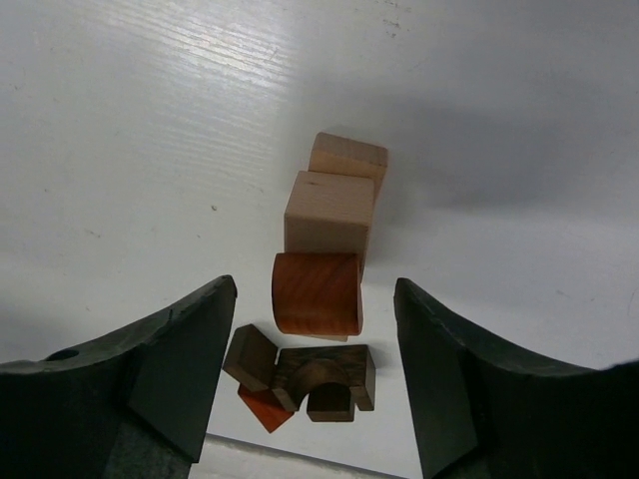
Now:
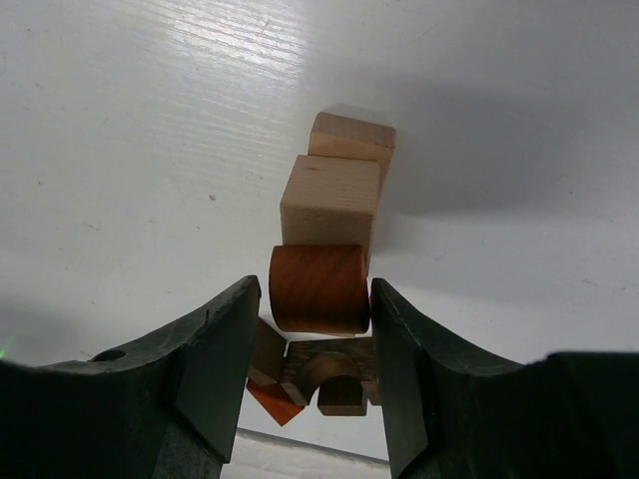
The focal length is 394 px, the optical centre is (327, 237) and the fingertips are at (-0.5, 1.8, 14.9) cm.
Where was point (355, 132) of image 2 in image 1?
[352, 151]
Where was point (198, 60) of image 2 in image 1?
[209, 82]
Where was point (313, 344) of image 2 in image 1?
[303, 351]
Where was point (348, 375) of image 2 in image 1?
[337, 382]
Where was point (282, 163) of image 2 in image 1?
[282, 177]
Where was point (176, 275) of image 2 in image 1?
[173, 282]
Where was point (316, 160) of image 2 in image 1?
[316, 175]
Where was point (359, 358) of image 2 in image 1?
[348, 365]
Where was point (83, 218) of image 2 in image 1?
[85, 225]
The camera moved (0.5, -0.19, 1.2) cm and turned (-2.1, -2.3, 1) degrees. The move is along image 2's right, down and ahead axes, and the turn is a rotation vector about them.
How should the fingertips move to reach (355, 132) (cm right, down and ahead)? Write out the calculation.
In image 1: (352, 151)
Lens distortion: small, but the shift is too small to rely on once the turn is undone
Depth by eye: about 13.8 cm
Right of the camera = (x - centre x) * depth / focal length = (355 - 327) * 13.8 / 394 = 1.0 cm
Down from the camera = (y - centre y) * depth / focal length = (132 - 237) * 13.8 / 394 = -3.7 cm
Offset = (right, down, depth) - fingertips = (1.0, -3.7, 13.8) - (-0.5, 1.8, 14.9) = (1.5, -5.5, -1.1) cm
Between the fingers? no
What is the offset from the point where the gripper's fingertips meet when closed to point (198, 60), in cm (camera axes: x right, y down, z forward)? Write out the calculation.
In image 1: (209, 82)
Lens distortion: small
Corrected for the turn = (209, 82) rotated by (2.1, 2.3, -1) degrees = (222, 69)
Disparity in x = 222 - 198 = 24 px
Pixels from centre = 222 - 327 = -105 px
Depth = (focal length * move right - pixels from centre * move ahead) / disparity = (394 * 0.5 - (-105) * 1.2) / 24 = (197 - (-126)) / 24 = 323 / 24 = 13.5 cm
Right of the camera = (x - centre x) * depth / focal length = (198 - 327) * 13.5 / 394 = -4.4 cm
Down from the camera = (y - centre y) * depth / focal length = (60 - 237) * 13.5 / 394 = -6.1 cm
Offset = (right, down, depth) - fingertips = (-4.4, -6.1, 13.5) - (-0.5, 1.8, 14.9) = (-3.9, -7.9, -1.4) cm
Between the fingers? no
